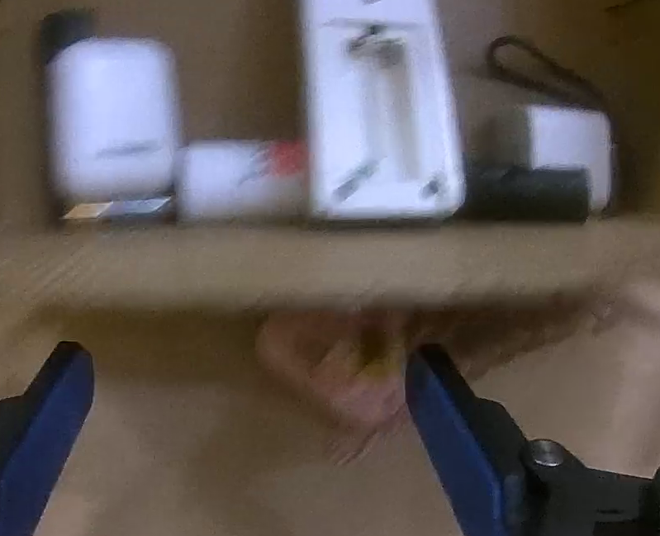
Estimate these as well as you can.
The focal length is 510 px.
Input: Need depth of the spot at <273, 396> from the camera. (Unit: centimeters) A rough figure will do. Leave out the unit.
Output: 19
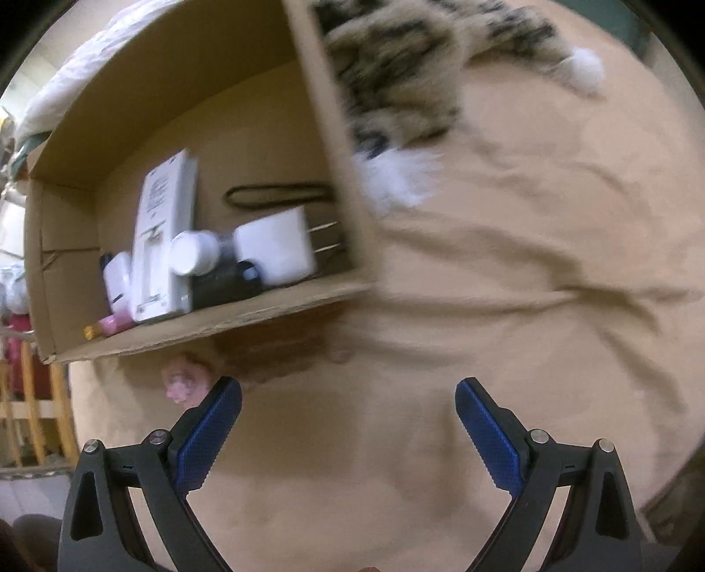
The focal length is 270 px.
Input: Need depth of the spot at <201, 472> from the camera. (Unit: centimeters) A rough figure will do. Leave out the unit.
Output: 6
